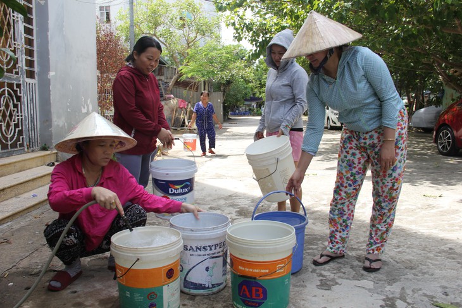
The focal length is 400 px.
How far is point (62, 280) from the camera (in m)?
2.84
